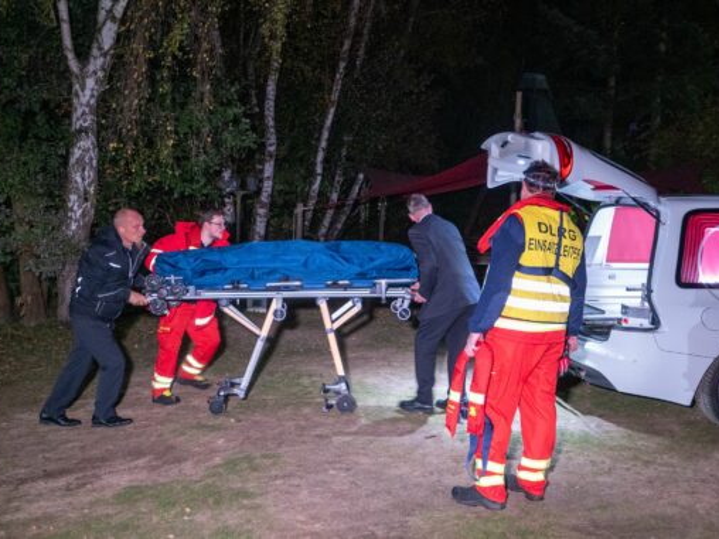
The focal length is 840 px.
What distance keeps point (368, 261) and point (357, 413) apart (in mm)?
1337

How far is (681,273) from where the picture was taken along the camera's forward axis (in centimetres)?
631

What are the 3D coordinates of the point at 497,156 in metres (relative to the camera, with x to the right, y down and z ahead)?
(1.09, -0.89, 6.56)

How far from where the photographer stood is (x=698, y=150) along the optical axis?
57.6 ft

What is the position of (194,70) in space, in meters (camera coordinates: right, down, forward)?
(-1.92, -2.32, 9.81)

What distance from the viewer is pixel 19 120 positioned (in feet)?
35.1

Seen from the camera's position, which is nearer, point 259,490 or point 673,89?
point 259,490

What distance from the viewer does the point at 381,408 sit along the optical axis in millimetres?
7248

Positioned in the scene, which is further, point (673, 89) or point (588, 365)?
point (673, 89)

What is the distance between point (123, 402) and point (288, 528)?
3.26 metres

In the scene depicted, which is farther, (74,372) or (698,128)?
(698,128)

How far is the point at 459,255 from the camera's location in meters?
6.86

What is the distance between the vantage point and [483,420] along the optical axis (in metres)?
4.87

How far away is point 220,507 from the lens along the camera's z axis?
5.00 metres

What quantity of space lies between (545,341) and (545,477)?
2.97 ft

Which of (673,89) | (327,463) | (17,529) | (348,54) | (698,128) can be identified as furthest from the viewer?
(673,89)

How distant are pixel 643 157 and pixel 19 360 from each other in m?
20.2

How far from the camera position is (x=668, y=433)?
21.6ft

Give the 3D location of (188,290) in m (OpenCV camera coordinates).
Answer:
(-1.31, 0.16, 6.47)

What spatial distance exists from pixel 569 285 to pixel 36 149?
320 inches

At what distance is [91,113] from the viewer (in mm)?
10119

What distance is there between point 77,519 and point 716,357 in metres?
4.72

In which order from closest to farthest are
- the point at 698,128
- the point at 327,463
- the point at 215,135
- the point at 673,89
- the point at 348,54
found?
1. the point at 327,463
2. the point at 215,135
3. the point at 348,54
4. the point at 698,128
5. the point at 673,89
